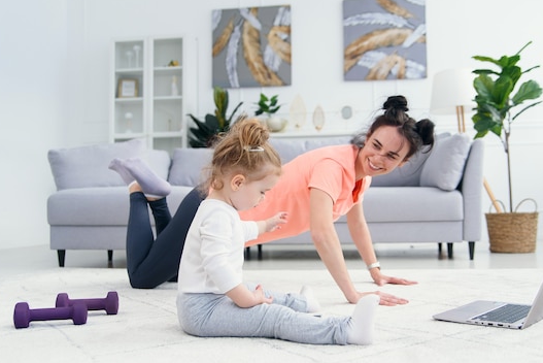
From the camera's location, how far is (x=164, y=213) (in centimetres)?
231

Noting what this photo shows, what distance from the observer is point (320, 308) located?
65.5 inches

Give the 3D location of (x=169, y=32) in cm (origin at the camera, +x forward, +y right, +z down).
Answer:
(574, -105, -154)

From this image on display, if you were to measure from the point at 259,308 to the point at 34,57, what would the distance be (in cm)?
488

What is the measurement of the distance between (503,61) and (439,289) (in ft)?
7.35

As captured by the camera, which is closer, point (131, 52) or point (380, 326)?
point (380, 326)

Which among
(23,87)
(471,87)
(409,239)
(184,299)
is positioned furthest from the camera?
(23,87)

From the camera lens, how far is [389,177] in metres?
3.73

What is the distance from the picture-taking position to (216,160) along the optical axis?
132 centimetres

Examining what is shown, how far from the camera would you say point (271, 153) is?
133cm

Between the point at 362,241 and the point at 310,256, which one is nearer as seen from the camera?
the point at 362,241

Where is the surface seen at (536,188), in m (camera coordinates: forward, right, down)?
(5.02, 2.46, 0.06)

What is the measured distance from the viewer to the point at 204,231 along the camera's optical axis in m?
1.25

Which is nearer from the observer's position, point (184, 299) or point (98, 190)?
point (184, 299)

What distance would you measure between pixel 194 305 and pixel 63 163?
2.74 meters

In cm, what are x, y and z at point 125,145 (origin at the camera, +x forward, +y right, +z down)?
(407, -107, -26)

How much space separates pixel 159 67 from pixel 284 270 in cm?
336

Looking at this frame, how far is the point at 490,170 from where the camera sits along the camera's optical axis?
200 inches

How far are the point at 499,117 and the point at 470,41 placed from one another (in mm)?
1714

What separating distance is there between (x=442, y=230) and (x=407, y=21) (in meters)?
2.66

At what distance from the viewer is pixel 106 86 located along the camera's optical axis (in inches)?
231

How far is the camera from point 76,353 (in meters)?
1.17

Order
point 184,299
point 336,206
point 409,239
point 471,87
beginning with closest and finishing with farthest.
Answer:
point 184,299, point 336,206, point 409,239, point 471,87
